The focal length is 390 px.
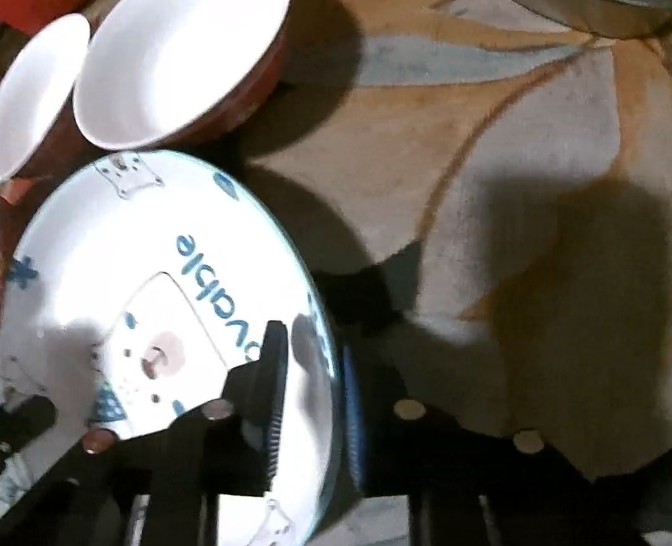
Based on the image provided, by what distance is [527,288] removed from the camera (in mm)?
129

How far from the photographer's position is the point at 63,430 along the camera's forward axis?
0.510ft

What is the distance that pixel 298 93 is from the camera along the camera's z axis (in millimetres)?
159

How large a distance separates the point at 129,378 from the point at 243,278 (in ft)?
0.258

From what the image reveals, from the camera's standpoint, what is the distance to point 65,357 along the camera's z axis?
16.6cm

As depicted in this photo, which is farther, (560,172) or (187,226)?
(187,226)

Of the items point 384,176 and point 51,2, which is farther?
point 51,2

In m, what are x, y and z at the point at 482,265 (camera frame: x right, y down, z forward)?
(0.053, -0.002, 0.134)

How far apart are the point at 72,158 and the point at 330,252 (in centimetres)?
15.5

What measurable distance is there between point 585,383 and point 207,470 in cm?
12.8

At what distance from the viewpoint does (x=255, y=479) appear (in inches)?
2.69

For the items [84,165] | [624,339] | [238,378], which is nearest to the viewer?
[238,378]

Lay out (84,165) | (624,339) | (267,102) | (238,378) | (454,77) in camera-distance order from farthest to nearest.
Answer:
(84,165), (267,102), (454,77), (624,339), (238,378)

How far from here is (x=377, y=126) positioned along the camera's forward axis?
0.488ft

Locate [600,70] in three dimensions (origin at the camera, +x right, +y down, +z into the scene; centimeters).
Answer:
(11.9, -8.5, 12.5)

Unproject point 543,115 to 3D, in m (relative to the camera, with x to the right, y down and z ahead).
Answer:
(0.085, -0.061, 0.132)

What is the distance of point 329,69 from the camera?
15.7 centimetres

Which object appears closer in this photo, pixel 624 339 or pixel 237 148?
pixel 624 339

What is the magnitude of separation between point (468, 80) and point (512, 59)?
0.96 inches

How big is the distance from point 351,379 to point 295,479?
0.188 ft

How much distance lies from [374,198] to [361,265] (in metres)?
0.026

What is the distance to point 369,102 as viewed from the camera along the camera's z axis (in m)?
0.151

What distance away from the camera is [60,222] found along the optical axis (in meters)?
0.153
